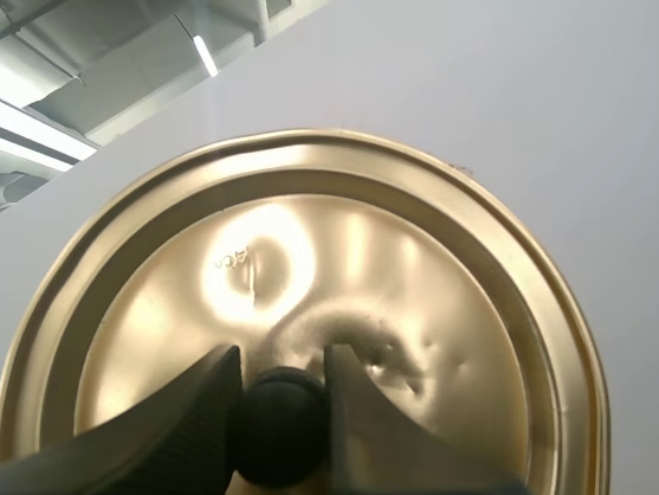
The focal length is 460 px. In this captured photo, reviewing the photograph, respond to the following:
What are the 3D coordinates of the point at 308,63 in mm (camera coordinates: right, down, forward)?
(-12, -107, 268)

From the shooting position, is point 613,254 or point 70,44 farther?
point 70,44

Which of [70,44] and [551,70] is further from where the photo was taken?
[70,44]

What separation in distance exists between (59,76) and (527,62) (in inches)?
37.97

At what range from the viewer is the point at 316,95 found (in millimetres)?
265

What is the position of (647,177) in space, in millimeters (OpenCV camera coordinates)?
(173, -38, 247)

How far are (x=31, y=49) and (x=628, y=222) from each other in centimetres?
102.8

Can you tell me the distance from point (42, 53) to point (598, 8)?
3.230ft

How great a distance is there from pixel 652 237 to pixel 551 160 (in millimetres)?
66

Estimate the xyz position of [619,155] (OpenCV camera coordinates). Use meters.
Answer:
(0.159, -0.050, 0.250)

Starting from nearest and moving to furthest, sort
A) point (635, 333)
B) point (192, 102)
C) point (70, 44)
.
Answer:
point (635, 333)
point (192, 102)
point (70, 44)

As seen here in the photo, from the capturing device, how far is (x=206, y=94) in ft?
0.887

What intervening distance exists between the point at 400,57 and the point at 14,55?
2.974ft

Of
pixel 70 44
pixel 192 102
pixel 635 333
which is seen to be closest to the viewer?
pixel 635 333

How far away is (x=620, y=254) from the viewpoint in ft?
0.782

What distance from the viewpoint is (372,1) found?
0.905ft

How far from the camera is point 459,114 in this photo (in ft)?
0.844

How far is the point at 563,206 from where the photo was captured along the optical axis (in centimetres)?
24.5

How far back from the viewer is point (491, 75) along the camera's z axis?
26.2 cm

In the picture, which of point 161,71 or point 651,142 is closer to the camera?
point 651,142

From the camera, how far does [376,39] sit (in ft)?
0.886

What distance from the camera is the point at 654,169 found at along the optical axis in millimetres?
248

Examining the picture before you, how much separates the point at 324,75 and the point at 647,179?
0.614 ft
